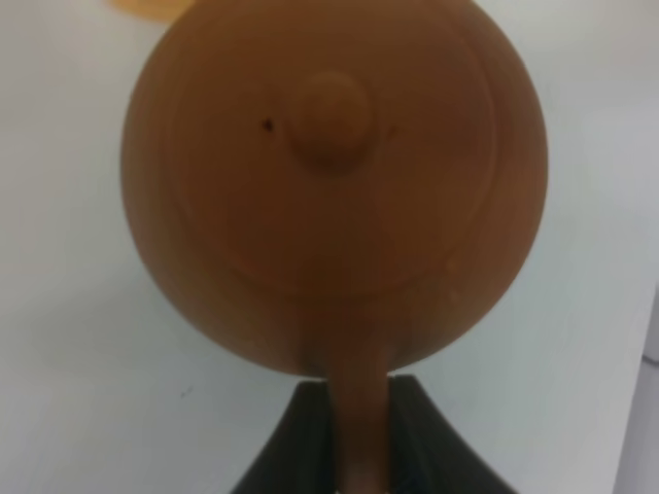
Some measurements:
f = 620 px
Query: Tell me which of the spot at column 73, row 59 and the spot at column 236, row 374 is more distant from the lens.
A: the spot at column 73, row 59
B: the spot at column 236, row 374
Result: B
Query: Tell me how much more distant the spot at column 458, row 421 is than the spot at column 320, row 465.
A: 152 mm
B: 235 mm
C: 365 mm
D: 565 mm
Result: B
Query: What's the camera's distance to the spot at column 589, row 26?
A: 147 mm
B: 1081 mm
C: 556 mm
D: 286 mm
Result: D
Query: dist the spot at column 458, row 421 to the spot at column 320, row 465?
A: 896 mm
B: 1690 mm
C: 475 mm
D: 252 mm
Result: D
